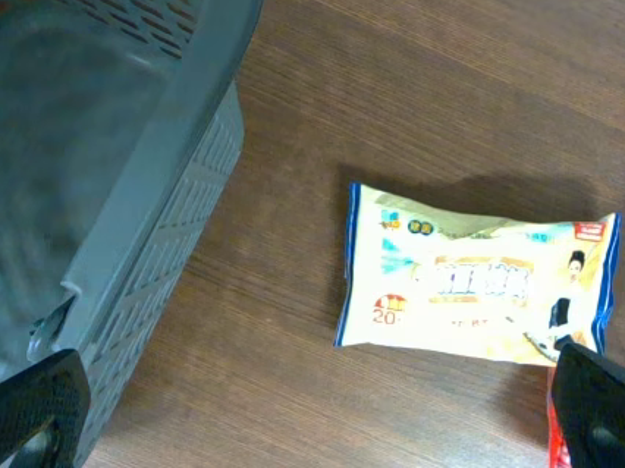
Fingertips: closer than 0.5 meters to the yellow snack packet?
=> Yes.
